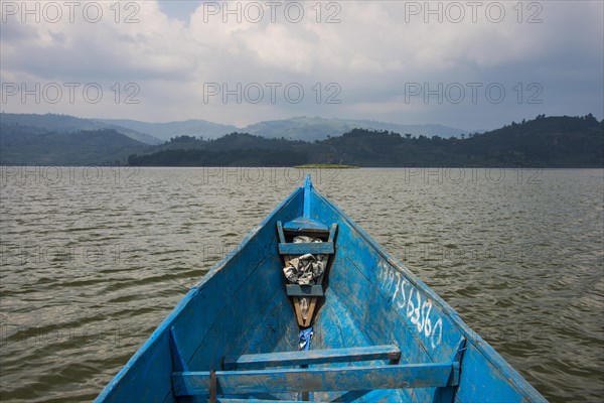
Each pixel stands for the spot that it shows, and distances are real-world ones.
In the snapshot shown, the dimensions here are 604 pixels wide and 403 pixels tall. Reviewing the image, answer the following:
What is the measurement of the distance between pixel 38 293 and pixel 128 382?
865 centimetres

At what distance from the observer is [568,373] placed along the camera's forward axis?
6.67m

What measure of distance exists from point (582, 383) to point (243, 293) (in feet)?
18.6

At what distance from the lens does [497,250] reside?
598 inches

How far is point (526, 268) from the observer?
1277 cm

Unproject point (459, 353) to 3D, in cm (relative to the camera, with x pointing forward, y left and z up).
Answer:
(348, -139, -134)

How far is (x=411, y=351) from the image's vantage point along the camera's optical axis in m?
4.38

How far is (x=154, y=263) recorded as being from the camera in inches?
488

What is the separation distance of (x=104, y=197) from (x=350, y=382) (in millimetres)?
34399

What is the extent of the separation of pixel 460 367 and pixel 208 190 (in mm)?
41355

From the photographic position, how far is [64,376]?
6254 mm

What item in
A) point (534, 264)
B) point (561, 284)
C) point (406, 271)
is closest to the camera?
point (406, 271)

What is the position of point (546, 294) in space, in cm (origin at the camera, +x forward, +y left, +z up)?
(1038, -643, -245)

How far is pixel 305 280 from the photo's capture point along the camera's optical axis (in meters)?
6.61

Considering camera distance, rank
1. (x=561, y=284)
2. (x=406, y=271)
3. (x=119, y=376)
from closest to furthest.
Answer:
(x=119, y=376) < (x=406, y=271) < (x=561, y=284)

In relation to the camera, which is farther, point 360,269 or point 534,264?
point 534,264

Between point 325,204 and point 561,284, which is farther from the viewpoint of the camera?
point 561,284

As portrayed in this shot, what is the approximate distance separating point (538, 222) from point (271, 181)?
4496cm

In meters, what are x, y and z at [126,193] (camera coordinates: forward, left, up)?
(37.75, 16.84, 0.72)

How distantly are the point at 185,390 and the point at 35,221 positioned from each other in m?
20.9

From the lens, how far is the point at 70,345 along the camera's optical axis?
7.23 meters

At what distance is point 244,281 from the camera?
5562mm
